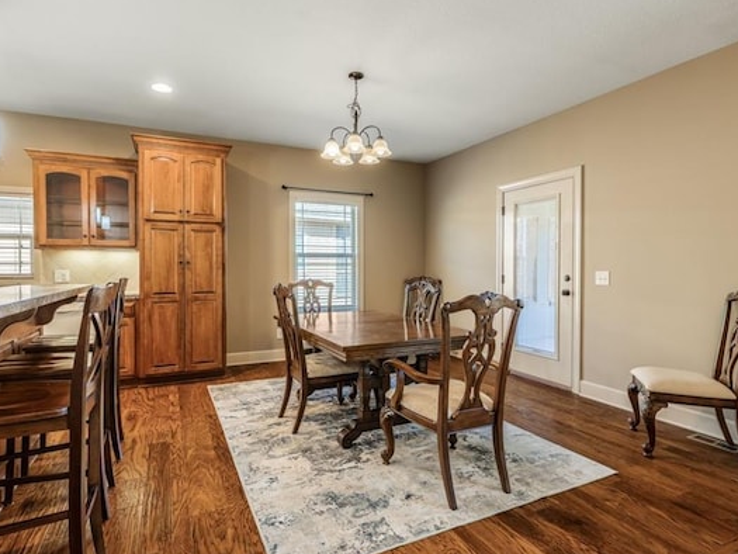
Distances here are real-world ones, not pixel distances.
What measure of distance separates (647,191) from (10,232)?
576 centimetres

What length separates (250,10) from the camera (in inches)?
93.9

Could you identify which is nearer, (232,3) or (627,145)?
(232,3)

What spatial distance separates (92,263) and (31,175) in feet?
3.29

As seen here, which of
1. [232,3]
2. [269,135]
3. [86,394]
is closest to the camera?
[86,394]

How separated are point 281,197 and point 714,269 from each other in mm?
4243

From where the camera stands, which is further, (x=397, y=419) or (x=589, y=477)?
(x=397, y=419)

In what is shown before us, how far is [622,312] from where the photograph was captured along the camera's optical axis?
3.54 m

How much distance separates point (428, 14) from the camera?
244 centimetres

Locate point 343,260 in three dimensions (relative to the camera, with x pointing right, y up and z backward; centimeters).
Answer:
(-35, 22, -563)

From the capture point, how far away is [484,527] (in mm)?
1919

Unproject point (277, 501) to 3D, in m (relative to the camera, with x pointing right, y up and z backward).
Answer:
(-0.46, -1.12, -2.10)

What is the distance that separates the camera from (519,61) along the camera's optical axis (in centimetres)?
303

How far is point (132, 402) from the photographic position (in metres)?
3.58

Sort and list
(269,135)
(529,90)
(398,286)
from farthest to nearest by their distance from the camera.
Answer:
(398,286) → (269,135) → (529,90)

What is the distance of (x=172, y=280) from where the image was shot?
4156 millimetres

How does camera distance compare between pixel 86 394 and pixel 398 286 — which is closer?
pixel 86 394

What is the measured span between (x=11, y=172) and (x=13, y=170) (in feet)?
0.06

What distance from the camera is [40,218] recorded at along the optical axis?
388 centimetres

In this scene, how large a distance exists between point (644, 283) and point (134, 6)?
403cm

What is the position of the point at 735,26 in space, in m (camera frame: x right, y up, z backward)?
(2.29, 1.57, -2.62)

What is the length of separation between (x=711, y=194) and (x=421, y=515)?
2921 mm

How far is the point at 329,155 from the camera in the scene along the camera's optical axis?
303 centimetres
